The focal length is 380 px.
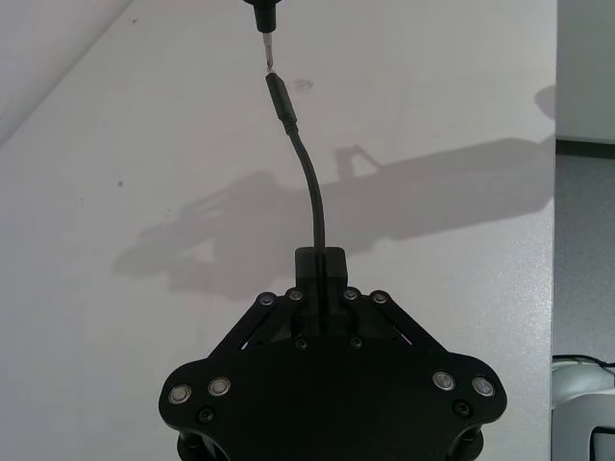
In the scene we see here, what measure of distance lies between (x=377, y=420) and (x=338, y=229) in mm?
181

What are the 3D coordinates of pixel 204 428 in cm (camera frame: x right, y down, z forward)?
(-2.6, 5.0, 9.6)

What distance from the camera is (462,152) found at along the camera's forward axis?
27.7cm

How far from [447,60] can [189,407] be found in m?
0.337

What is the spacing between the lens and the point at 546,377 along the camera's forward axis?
20.0 centimetres

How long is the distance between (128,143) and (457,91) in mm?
308

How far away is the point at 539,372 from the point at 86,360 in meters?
0.297

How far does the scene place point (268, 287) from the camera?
266 millimetres

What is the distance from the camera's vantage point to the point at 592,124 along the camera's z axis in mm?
909

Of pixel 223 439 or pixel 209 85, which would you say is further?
pixel 209 85

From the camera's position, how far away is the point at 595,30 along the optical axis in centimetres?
71.8

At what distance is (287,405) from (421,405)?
0.036 metres

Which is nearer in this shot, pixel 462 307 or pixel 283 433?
pixel 283 433

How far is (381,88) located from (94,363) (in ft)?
1.036

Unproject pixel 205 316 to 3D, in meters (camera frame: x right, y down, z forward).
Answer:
(-0.072, 0.060, 0.267)

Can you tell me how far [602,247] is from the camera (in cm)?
86.1

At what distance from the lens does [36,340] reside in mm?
290

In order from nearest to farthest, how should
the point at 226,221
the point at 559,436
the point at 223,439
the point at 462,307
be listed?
the point at 223,439 → the point at 462,307 → the point at 226,221 → the point at 559,436

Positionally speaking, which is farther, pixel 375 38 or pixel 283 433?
pixel 375 38

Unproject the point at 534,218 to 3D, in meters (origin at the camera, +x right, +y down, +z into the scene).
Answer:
(0.148, -0.009, 0.243)

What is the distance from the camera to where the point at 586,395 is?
46.8 centimetres

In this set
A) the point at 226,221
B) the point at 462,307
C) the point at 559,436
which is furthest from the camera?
the point at 559,436

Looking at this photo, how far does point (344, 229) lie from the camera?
10.59 inches
